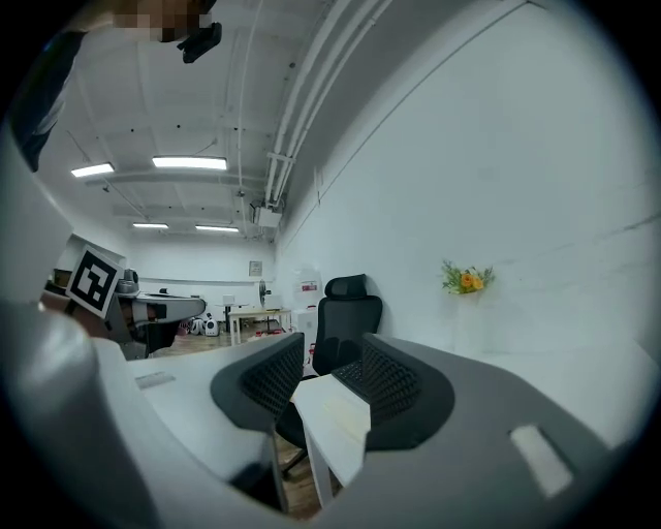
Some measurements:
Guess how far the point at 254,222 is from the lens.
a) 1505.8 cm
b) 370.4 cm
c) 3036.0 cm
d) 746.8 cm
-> b
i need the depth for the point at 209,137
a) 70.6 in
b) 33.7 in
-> a
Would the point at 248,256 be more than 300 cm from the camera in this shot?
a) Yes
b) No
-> a
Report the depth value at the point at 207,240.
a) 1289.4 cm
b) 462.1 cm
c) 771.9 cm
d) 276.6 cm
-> b
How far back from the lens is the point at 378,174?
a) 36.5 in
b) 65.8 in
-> a
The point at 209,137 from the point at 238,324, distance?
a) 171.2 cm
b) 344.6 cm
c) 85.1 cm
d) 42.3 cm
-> b
